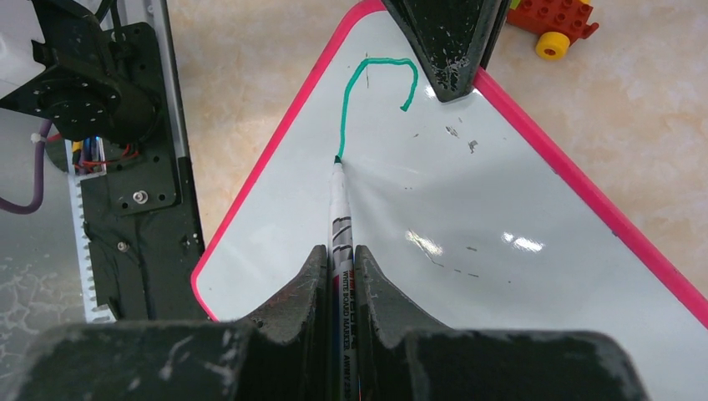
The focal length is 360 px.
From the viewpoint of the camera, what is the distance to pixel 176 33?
38.5cm

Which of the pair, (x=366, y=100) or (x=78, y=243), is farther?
(x=78, y=243)

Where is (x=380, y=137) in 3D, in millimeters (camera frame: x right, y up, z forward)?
(12, 30, 164)

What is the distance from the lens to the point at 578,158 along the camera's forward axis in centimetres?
34.4

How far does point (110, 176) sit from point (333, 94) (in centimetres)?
31.0

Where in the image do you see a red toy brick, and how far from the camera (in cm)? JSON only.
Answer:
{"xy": [554, 20], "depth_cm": 33.0}

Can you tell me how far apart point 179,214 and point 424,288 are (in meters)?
0.284

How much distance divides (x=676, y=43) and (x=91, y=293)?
631 mm

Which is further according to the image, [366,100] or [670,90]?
[670,90]

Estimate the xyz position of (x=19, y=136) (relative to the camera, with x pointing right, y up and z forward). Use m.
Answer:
(-0.361, 0.071, 0.385)

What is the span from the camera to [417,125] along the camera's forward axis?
153 millimetres

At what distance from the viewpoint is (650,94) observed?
1.129 feet

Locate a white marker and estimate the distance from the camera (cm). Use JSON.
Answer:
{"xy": [341, 205], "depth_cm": 15.4}

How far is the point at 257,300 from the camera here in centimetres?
26.4

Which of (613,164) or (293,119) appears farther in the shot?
(613,164)

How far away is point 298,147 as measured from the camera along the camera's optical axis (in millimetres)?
191

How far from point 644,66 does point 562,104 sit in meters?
0.088

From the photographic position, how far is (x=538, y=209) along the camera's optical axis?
0.139 meters

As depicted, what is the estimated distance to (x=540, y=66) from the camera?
0.354 meters
